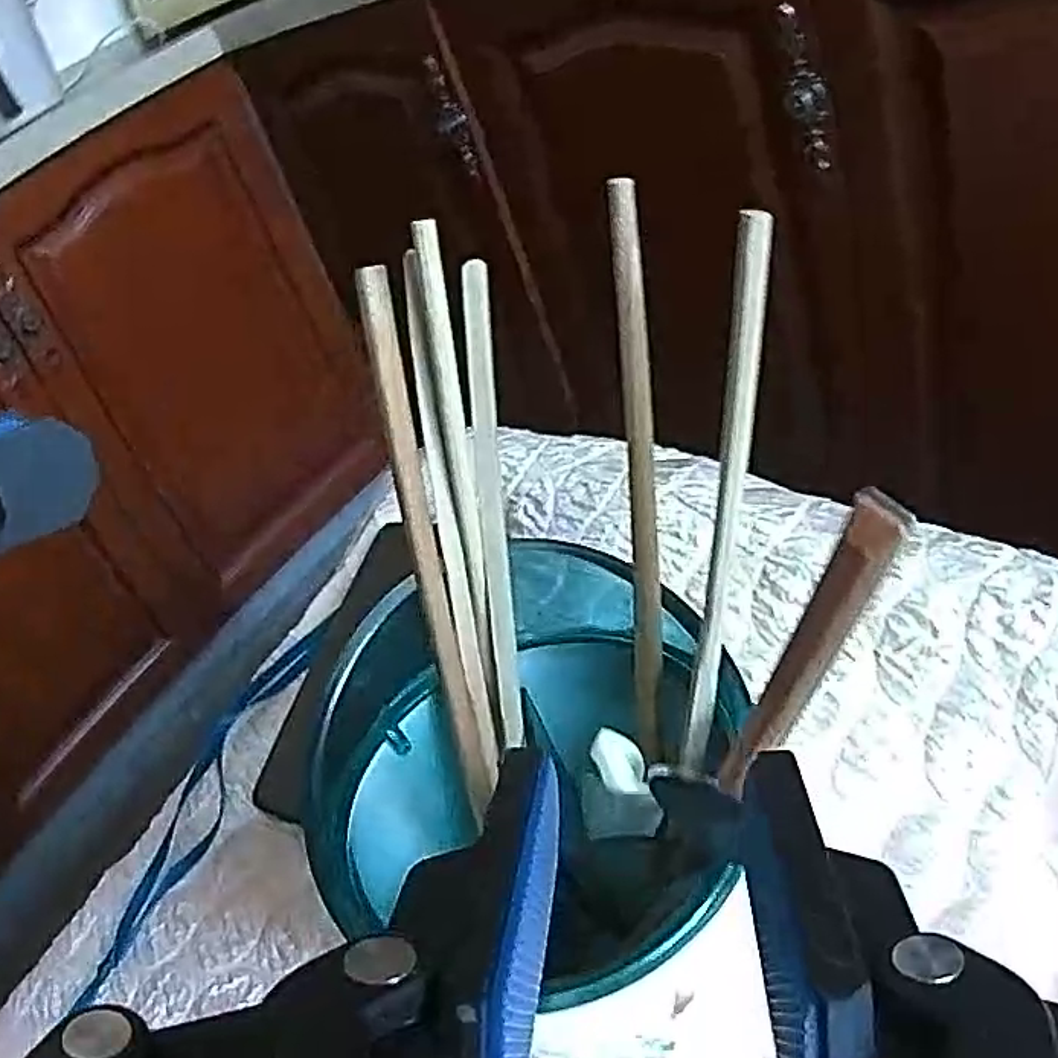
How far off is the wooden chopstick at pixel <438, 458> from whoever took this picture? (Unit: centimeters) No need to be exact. It's 25 cm away.
